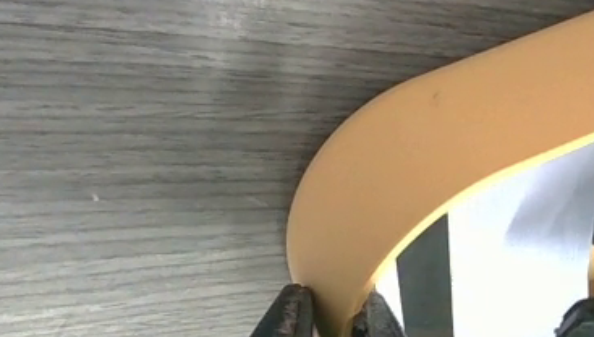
**Question:** Judging from the image, how far is point (x=4, y=274) from point (x=363, y=282)?
[a] 3.0 inches [b] 1.6 inches [c] 0.9 inches
**Answer:** a

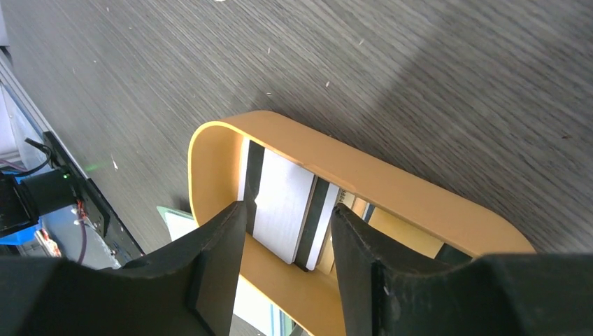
**Question:** Judging from the image, how far is point (x=205, y=43) from point (x=277, y=253)?
[a] 5.9 inches [b] 10.0 inches [c] 3.5 inches [d] 2.1 inches
**Answer:** a

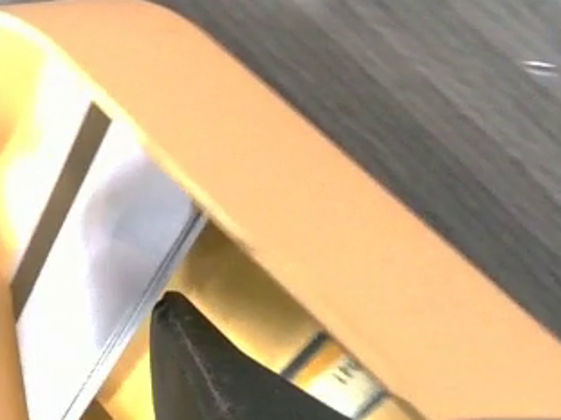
**Question:** Judging from the image, how far is point (x=145, y=267) from point (x=85, y=123)?
[a] 0.7 inches [b] 1.3 inches
**Answer:** b

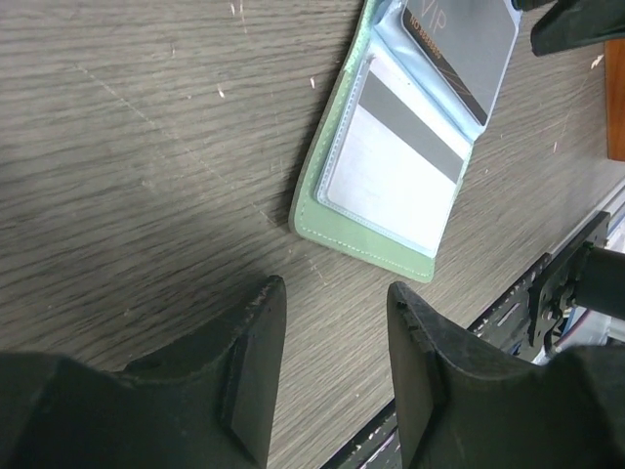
**Question:** Judging from the image, how far is point (x=241, y=215) from point (x=300, y=113)?
[a] 0.7 inches [b] 1.5 inches
**Answer:** b

